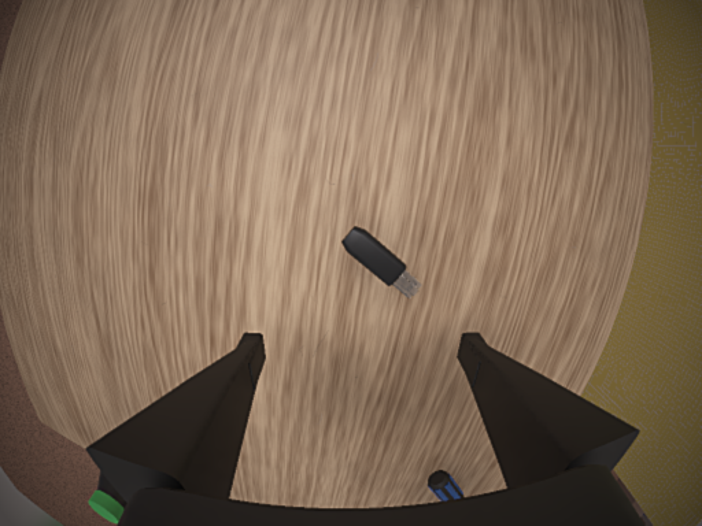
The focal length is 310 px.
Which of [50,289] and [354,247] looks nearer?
[354,247]

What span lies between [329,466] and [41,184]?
36.3 cm

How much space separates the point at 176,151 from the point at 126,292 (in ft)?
0.376

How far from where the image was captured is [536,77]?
0.157 m

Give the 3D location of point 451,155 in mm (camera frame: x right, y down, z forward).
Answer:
(60, -64, 173)

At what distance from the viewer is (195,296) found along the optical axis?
0.646 feet

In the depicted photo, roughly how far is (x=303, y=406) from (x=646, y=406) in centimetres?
55.5

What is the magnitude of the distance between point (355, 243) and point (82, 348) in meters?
0.276

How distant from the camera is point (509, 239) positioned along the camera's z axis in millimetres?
186

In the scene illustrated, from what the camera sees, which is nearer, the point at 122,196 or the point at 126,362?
the point at 122,196

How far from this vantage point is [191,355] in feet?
0.687

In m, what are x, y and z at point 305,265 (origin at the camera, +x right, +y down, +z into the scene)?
(-0.028, 0.001, 0.191)

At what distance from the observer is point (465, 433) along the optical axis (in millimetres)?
229

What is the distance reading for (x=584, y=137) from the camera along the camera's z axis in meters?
0.167

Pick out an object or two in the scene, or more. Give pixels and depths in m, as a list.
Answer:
- plug (380, 260): 0.178 m
- screwdriver (444, 486): 0.222 m

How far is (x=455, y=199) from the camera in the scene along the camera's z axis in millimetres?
180

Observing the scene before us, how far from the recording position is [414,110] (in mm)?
167

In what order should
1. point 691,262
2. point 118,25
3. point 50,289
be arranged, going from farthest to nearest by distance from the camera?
1. point 691,262
2. point 50,289
3. point 118,25
